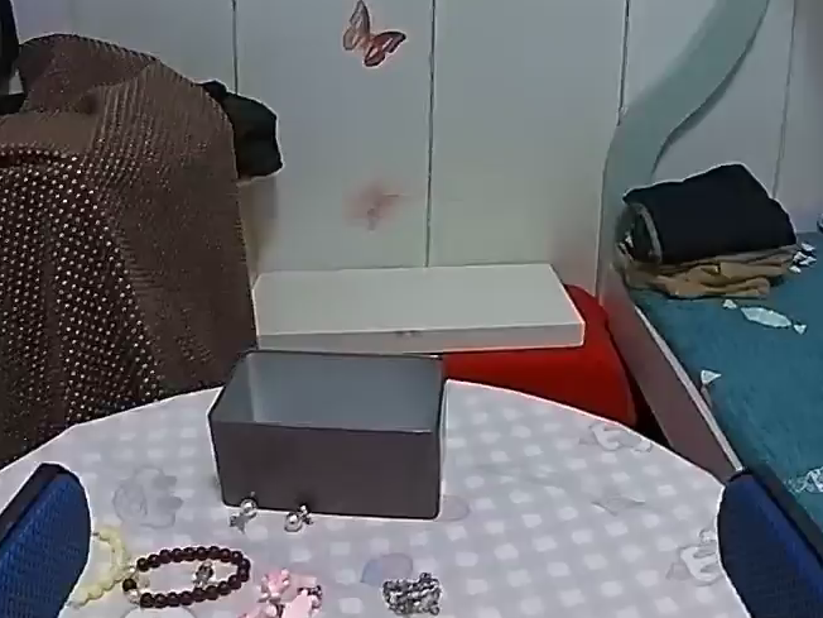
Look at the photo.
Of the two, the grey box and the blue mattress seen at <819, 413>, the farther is the blue mattress.
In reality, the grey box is 14.2 centimeters wide.
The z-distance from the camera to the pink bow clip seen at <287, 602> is 40.3 centimeters.
